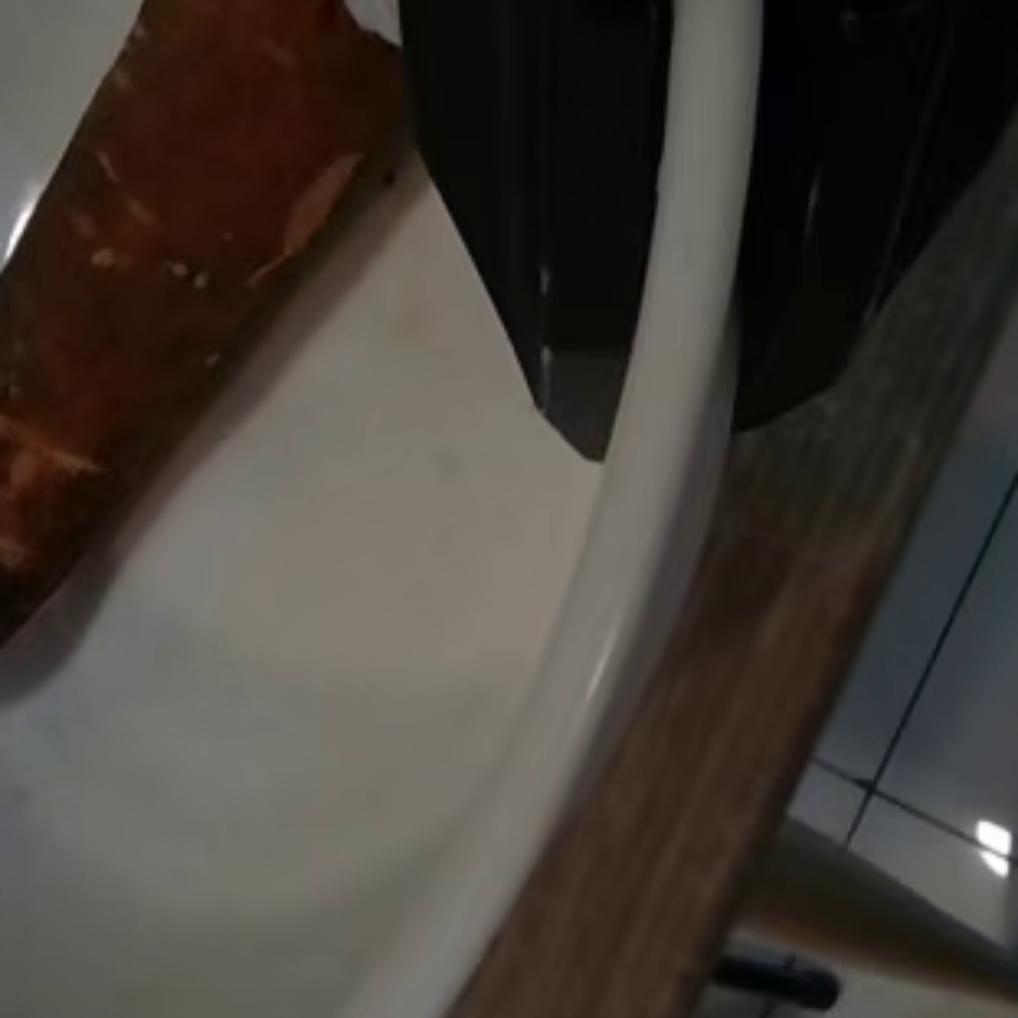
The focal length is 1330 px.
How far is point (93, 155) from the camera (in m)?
0.120
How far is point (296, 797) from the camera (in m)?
0.131
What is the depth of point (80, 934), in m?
0.134
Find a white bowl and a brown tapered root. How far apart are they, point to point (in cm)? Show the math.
White bowl: at (145, 888), depth ≈ 13.6 cm
Brown tapered root: at (112, 368), depth ≈ 13.0 cm
Offset across the image ≈ 5.2 cm
Depth offset = 13.6 − 13.0 = 0.6 cm
Total distance = √(offset across the image² + depth offset²) = √(5.2² + 0.6²) = 5.2 cm
